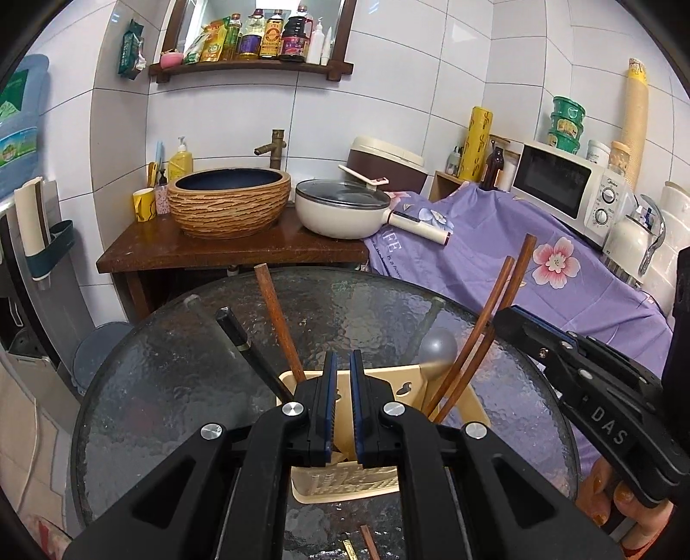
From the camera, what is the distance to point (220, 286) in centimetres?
49.9

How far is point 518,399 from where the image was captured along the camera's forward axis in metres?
0.348

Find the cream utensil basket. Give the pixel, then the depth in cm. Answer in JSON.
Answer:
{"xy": [469, 400], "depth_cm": 17.5}

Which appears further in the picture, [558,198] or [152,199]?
[152,199]

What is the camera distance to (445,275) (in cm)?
71.6

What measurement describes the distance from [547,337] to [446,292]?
644 mm

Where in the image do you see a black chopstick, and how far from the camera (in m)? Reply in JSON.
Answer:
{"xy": [246, 348], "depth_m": 0.120}

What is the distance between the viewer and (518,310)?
128 mm

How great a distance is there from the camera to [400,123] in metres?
0.959

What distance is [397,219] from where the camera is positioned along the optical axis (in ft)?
2.340

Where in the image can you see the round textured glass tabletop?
(173, 378)

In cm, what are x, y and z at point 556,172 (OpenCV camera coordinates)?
(72.9, -40.4, 62.2)

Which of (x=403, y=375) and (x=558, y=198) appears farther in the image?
(x=558, y=198)

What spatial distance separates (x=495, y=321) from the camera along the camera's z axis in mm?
137

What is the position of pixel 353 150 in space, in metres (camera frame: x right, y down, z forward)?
(0.032, -0.507, 0.866)

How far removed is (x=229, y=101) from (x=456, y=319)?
3.379 feet

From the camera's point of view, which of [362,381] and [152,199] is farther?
[152,199]

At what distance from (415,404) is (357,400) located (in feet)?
0.525

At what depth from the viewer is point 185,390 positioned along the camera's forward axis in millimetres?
295

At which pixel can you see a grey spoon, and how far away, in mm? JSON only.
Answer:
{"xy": [437, 346], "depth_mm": 194}

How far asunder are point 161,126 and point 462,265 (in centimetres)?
117.4
